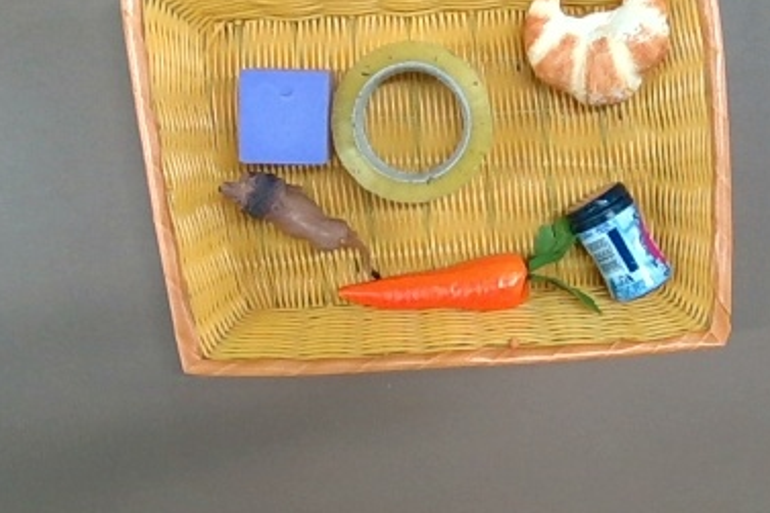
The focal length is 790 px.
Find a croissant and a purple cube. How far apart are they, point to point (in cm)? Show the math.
Croissant: at (593, 56), depth: about 53.7 cm
Purple cube: at (280, 103), depth: about 53.0 cm
Gap across the image: about 21.4 cm
Depth gap = 53.7 - 53.0 = 0.7 cm
Distance = sqrt(gap across the image^2 + depth gap^2) = sqrt(21.4^2 + 0.7^2) = 21.4 cm
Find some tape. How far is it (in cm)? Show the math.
Position in the image: (376, 174)
Opposite edges: (331, 121), (491, 121)
Span in the image = 491 - 331 = 160 px
True span: about 11.5 cm
Distance from the camera = focal length * true span / span in the image = 790 * 11.5 / 160 = 56.8 cm
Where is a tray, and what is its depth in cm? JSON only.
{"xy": [254, 293], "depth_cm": 60.9}
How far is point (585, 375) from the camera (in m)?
0.63
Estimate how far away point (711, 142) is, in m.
0.55
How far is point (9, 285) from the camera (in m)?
0.62
